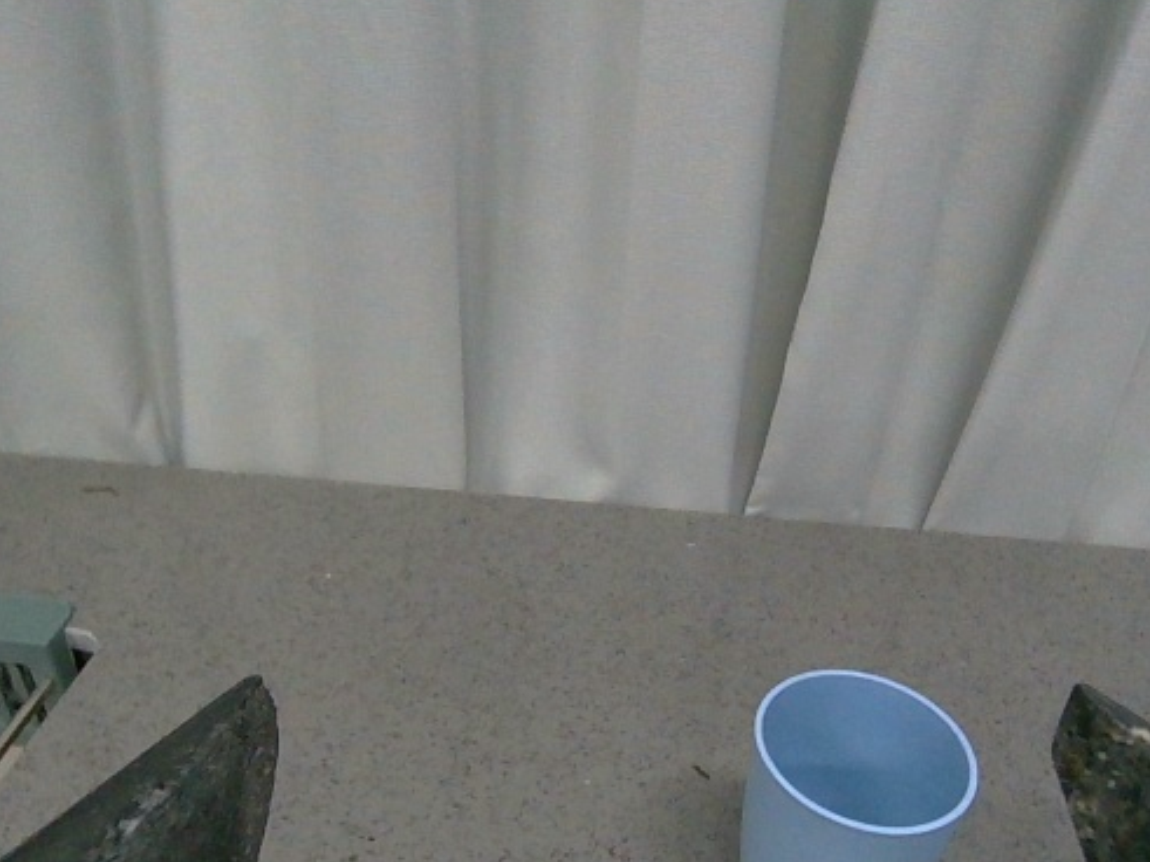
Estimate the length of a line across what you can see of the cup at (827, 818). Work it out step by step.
True span: about 7.4 cm
Edges: (743, 807), (949, 835)
Span in the image = sqrt((949 - 743)^2 + (835 - 807)^2) = 208 px
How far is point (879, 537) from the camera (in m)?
0.64
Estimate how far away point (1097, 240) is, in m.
0.53
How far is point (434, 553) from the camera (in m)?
0.59
